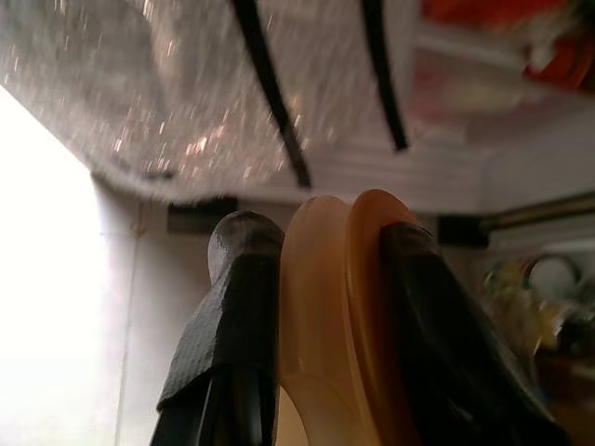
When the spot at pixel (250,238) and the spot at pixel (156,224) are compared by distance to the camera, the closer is the spot at pixel (250,238).
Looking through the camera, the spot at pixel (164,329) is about 24.5 inches away.
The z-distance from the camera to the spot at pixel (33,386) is 22.5 inches.
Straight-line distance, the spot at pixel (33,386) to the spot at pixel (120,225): 10.8 inches.
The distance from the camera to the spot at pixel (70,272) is 23.8 inches.
